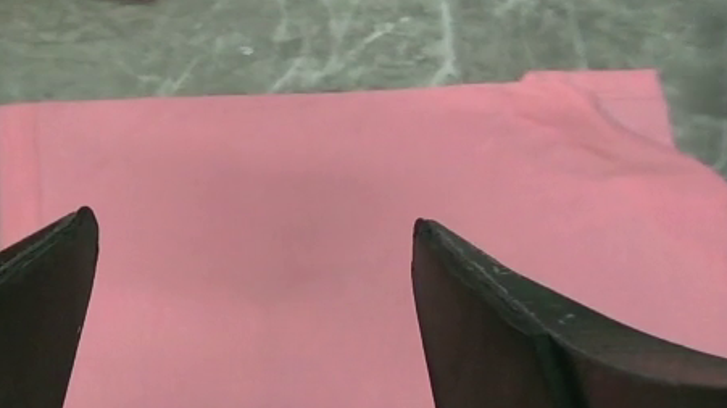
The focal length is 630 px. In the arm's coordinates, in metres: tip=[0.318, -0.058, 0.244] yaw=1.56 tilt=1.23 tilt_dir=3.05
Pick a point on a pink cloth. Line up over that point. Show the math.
Pink cloth: pixel (250, 397)
Going straight down, the gripper lands at: (177, 314)
Error right in the picture ≈ 0.044 m
Error up in the picture ≈ -0.045 m
Picture right, in the arm's axes = (cos(yaw), sin(yaw)) = (cos(1.56), sin(1.56)) = (0.011, 1.000)
Picture up, in the arm's axes = (-sin(yaw), cos(yaw)) = (-1.000, 0.011)
Move = error right · picture right + error up · picture up = 0.044 · (0.011, 1.000) + (-0.045) · (-1.000, 0.011) = (0.045, 0.044) m
New position = tip + move = (0.318, -0.058) + (0.045, 0.044) = (0.363, -0.014) m
Length of the move = √(0.045² + 0.044²) = 0.063 m
Lined up before the move (within 0.02 m)? 0.063 ≥ 0.02, so no
